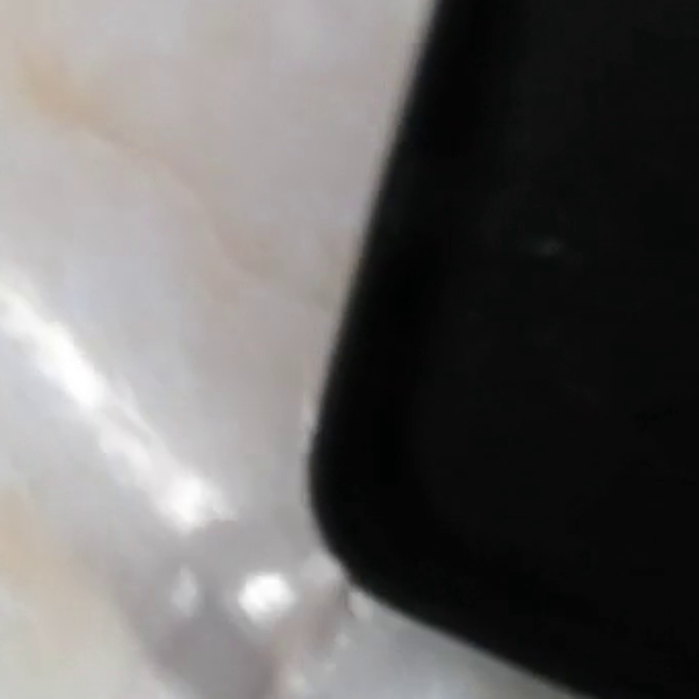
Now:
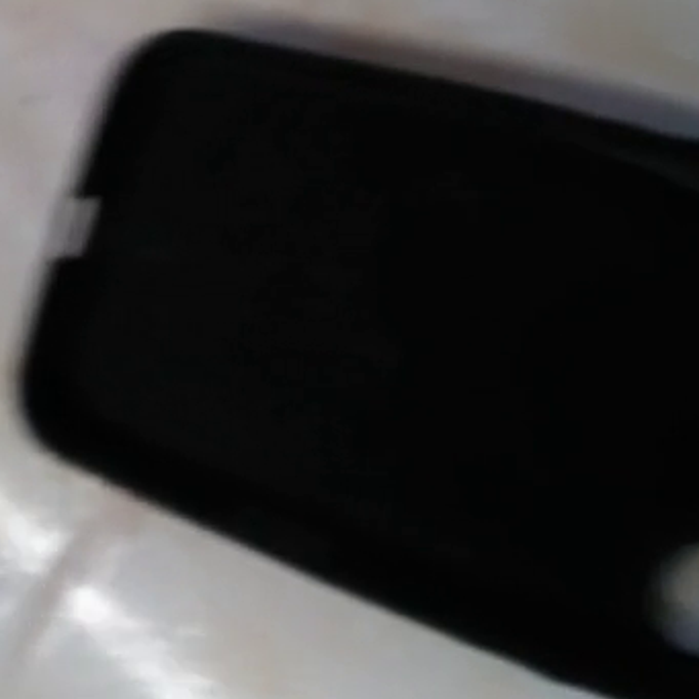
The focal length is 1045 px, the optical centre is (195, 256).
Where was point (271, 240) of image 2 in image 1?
out of view
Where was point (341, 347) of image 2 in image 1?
out of view
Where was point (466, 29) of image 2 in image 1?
out of view
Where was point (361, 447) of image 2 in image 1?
out of view
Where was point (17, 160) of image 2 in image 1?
out of view
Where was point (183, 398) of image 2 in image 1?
[595, 340]
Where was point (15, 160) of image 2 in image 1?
out of view
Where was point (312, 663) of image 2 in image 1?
out of view
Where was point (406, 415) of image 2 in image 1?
out of view
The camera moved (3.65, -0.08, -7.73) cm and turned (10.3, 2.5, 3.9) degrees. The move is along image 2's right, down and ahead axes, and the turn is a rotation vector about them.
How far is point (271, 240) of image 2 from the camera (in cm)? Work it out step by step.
In image 1: out of view, so can't triangulate
Depth by eye ≈ 16.8 cm
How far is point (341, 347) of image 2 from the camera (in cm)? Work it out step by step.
In image 1: out of view, so can't triangulate
Depth by eye ≈ 16.1 cm
